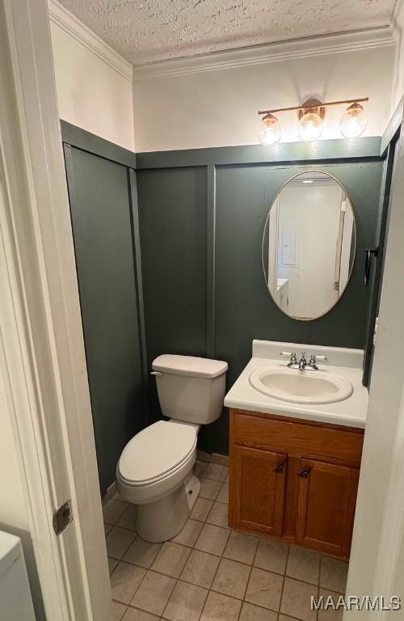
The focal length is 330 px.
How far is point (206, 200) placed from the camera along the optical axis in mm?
1884

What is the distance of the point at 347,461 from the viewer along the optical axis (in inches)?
55.7

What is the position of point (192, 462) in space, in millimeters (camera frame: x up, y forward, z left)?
(-781, 1699, 48)

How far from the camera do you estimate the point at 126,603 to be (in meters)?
1.40

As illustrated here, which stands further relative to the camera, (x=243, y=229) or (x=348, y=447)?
(x=243, y=229)

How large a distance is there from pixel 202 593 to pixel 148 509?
1.38 feet

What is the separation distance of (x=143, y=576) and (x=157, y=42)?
2.48 metres

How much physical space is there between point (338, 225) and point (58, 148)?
1.45 meters

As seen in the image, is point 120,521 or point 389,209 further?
point 120,521

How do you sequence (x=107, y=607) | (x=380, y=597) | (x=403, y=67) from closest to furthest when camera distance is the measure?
(x=380, y=597)
(x=107, y=607)
(x=403, y=67)

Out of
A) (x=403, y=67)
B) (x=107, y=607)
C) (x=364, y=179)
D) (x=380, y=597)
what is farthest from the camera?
(x=364, y=179)

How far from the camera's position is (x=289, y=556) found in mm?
1601

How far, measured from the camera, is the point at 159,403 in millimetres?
2135

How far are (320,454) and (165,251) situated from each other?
1.36 metres

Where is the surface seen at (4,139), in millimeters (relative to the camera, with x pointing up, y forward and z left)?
(269, 522, 311)

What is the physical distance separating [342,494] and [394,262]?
126 cm

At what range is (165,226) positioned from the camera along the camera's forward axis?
199cm

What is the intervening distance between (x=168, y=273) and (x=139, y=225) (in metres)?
0.34

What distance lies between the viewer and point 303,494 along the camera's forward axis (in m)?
1.52

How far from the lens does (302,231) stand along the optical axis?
1.77 metres

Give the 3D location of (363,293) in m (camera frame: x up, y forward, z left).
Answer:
(0.09, 1.72, -0.84)

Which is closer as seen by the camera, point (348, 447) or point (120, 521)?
point (348, 447)

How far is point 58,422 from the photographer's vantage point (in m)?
0.66
